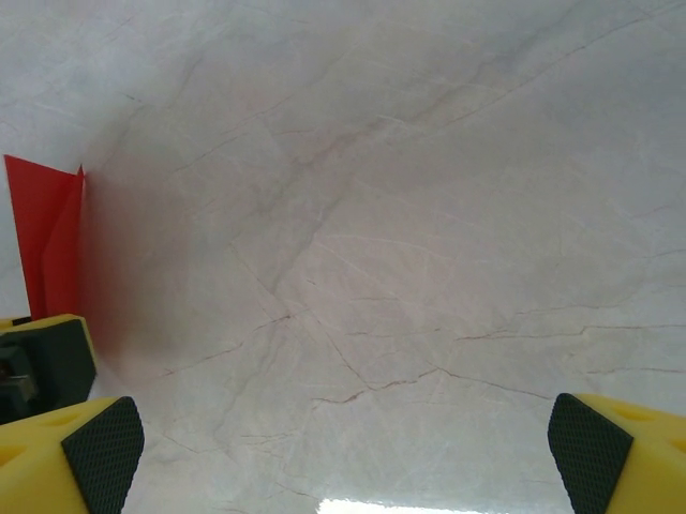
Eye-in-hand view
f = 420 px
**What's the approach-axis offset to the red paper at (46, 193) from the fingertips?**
About 8.6 inches

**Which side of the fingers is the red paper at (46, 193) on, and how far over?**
8.2 inches left

